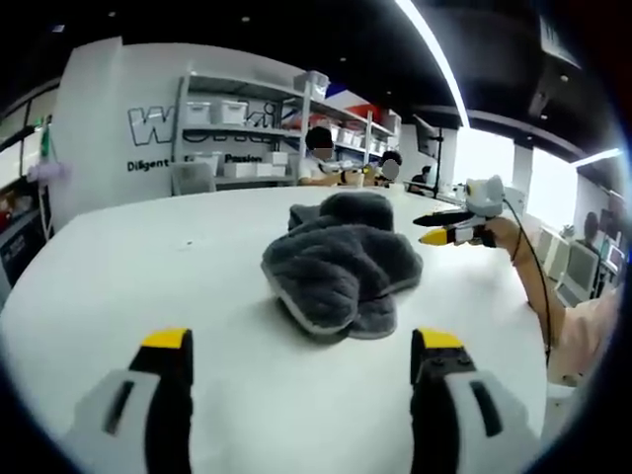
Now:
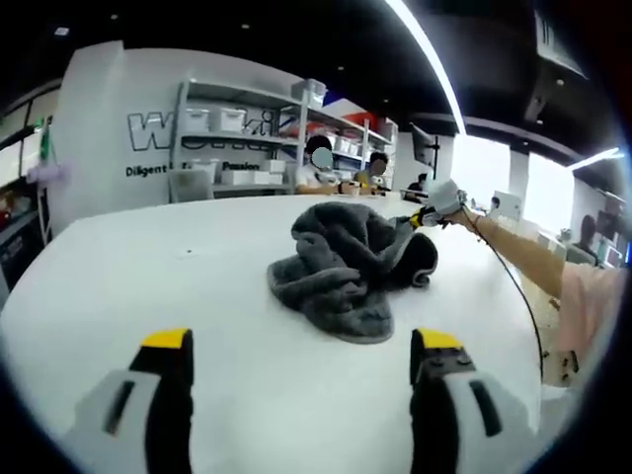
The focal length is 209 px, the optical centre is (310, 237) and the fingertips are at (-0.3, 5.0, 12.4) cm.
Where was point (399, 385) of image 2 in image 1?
[400, 384]
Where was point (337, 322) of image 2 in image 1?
[336, 316]
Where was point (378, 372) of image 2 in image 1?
[379, 370]
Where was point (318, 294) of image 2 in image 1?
[317, 288]
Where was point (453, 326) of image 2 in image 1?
[455, 324]
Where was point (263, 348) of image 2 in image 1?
[260, 343]
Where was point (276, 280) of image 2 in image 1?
[274, 273]
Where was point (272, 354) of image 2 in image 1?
[269, 350]
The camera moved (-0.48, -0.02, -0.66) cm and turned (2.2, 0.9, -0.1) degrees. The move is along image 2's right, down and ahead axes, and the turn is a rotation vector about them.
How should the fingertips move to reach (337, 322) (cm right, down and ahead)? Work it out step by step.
In image 1: (336, 316)
Lens distortion: small
With the camera's turn undone = (336, 316) rotated by (-2.2, -0.9, 0.1) degrees = (333, 325)
Shift in x = 333 − 337 = -4 px, too small to triangulate
Depth ≈ 20.6 cm
Right of the camera ≈ 2.8 cm
Down from the camera ≈ 9.0 cm
From the fingertips = (right, down, depth) − fingertips = (2.8, 9.0, 20.6) − (-0.3, 5.0, 12.4) = (3.1, 4.0, 8.2) cm
Is that point where the fingertips would close? no
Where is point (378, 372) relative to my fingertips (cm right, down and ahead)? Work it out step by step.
In image 1: (379, 370)
Lens distortion: too large to triangulate
Depth ≈ 16.0 cm
Right of the camera ≈ 6.5 cm
Down from the camera ≈ 12.9 cm
From the fingertips = (right, down, depth) − fingertips = (6.5, 12.9, 16.0) − (-0.3, 5.0, 12.4) = (6.8, 7.9, 3.6) cm
Is that point where the fingertips would close? no
